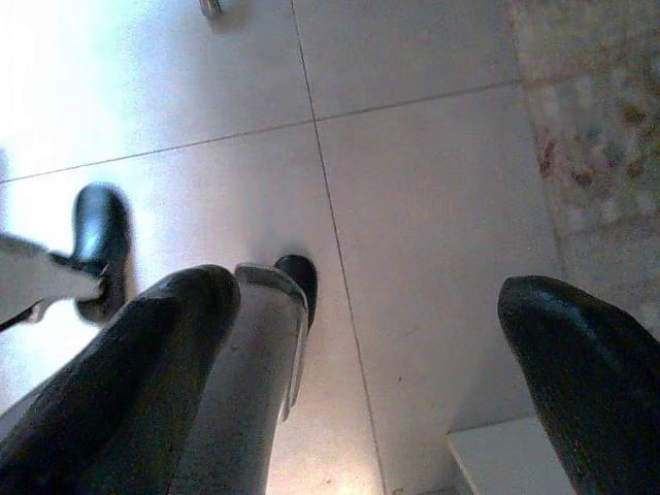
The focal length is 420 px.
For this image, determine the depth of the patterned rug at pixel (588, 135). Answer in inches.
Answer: Maybe 23.9in.
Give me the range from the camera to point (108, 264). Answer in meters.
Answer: Maybe 0.573m.
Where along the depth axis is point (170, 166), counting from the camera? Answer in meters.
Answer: Around 0.593m.
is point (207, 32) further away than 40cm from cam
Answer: yes
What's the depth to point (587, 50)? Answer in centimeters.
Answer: Around 59.6cm.
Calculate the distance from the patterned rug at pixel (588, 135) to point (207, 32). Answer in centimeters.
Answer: 56.5cm
